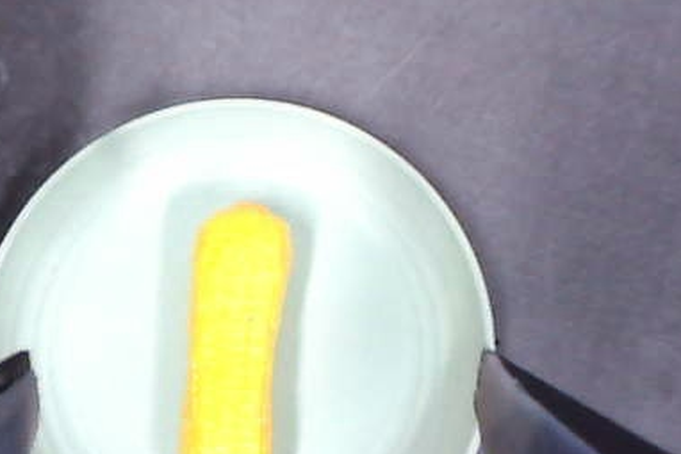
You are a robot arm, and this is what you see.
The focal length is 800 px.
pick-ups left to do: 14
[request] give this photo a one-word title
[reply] corn
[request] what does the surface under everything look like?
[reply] it's a plain, dull greyish-purple surface.
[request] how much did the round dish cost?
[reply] i can't tell what it cost from a photo.
[request] left or right of the gripper, the pale green plate seen at (75, 246)?
[reply] Left.
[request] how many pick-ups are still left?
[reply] 14 pick-ups
